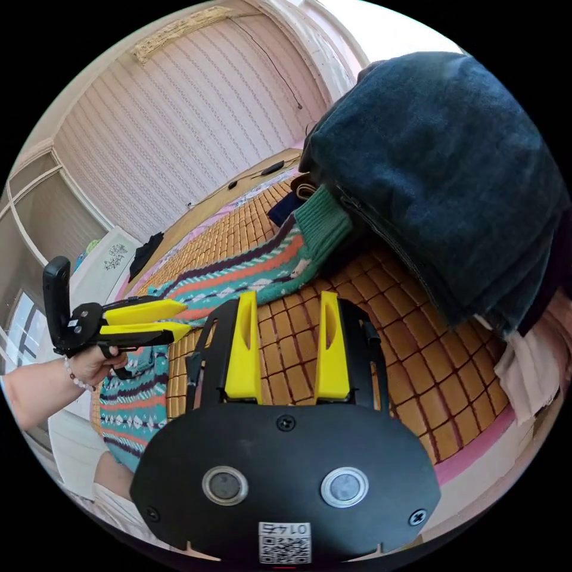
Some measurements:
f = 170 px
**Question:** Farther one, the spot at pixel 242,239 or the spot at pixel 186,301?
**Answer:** The spot at pixel 242,239

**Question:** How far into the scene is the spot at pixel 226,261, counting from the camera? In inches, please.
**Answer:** 14.5 inches

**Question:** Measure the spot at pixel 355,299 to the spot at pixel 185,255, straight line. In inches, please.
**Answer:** 26.6 inches

